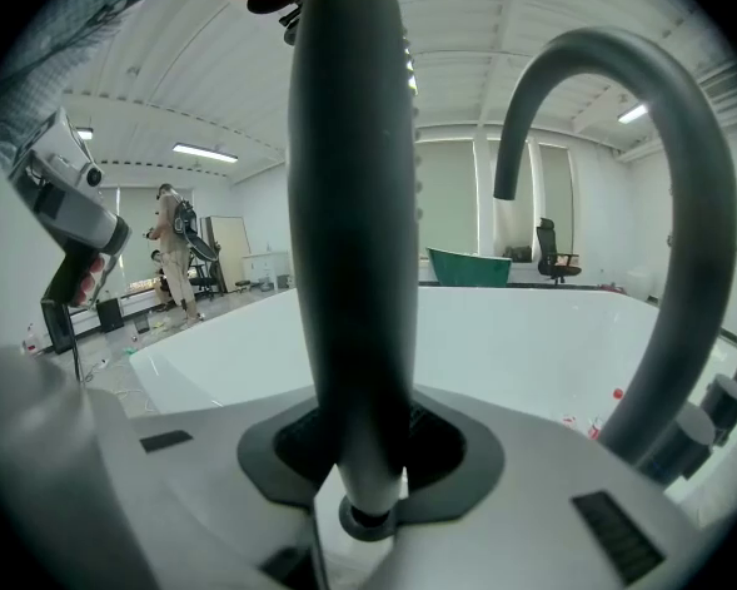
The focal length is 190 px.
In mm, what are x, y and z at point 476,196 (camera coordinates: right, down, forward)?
(1974, -1802, 2927)

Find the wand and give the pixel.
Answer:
(349, 221)

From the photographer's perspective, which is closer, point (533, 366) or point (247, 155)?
point (533, 366)

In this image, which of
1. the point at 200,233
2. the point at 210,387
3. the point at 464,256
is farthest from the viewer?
the point at 200,233

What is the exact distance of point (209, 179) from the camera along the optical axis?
11.601 feet

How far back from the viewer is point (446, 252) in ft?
8.554

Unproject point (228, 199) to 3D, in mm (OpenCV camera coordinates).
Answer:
(-3816, -2548, 4094)

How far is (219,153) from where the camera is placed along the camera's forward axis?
7.641ft

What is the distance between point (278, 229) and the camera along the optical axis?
4098 mm

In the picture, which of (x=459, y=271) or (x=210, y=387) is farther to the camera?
(x=459, y=271)

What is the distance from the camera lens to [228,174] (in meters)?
3.846

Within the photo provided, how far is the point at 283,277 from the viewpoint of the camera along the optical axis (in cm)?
404.8

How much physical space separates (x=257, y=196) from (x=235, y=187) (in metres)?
0.995

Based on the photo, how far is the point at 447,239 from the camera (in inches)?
130.19

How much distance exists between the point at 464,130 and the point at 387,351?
4255mm

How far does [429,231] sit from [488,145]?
2.004 meters

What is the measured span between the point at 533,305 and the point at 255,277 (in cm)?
477.3

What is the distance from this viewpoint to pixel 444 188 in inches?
119.69
